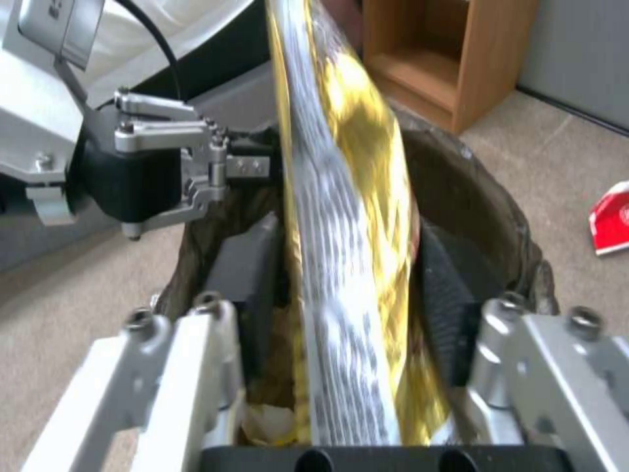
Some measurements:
<question>In this picture, how far from the camera is pixel <82, 301>?</question>
<answer>816mm.</answer>
<question>From where this photo was taken, how far away is pixel <594, 58>?</question>
<answer>910mm.</answer>
<question>Which one is more distant from the lens: pixel <160, 177> or pixel <99, 222>?</question>
<answer>Pixel <99, 222>.</answer>
<question>Looking at this photo, would you say pixel <172, 124> is nearer to the camera than pixel <145, 252>? (Y/N)</question>
<answer>Y.</answer>
<question>What's the z-distance of pixel <554, 141> from the camera?</question>
<answer>916mm.</answer>
